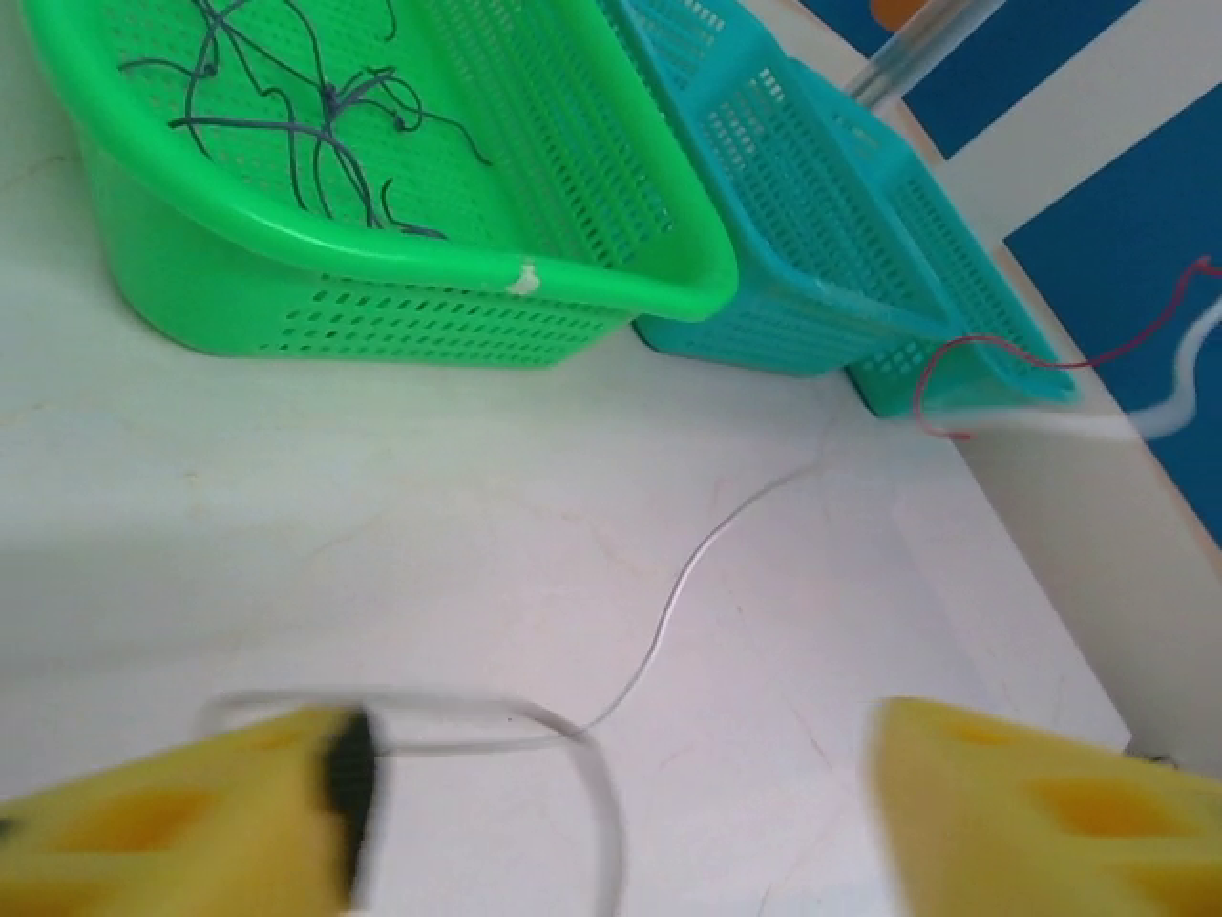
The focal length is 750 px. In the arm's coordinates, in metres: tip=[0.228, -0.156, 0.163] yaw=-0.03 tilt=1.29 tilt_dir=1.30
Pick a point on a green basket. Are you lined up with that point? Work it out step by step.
Green basket: pixel (587, 228)
Where the gripper would land if lowered vertically: below the image
Offset right in the image ~ 0.055 m
Offset up in the image ~ 0.309 m
Image right, in the arm's axes = (cos(yaw), sin(yaw)) = (cos(-0.03), sin(-0.03)) = (1.000, -0.030)
Image up, in the arm's axes = (-sin(yaw), cos(yaw)) = (0.030, 1.000)
Move = offset right * image right + offset up * image up = 0.055 * (1.000, -0.030) + 0.309 * (0.030, 1.000) = (0.064, 0.307) m
Goal = tip + move = (0.228, -0.156) + (0.064, 0.307) = (0.292, 0.151) m
Distance to move = sqrt(0.064**2 + 0.307**2) = 0.314 m
Lined up (within 0.02 m)? 0.314 >= 0.02, so no
